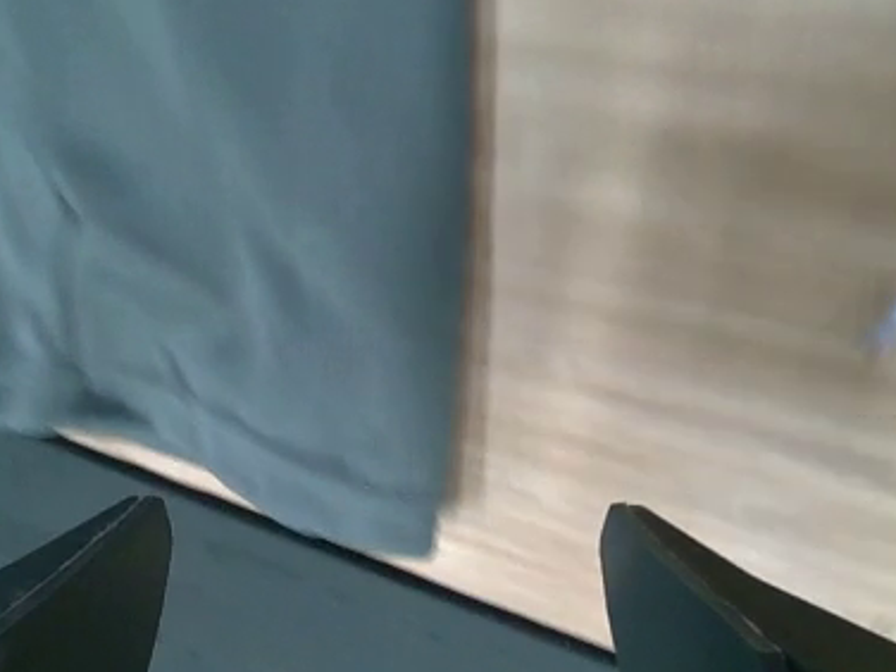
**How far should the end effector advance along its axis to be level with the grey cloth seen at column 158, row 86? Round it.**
4 inches.

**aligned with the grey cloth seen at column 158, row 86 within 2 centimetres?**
No.

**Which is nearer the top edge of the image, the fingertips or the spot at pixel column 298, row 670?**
The fingertips.

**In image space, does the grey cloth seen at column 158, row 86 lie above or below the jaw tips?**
Above.

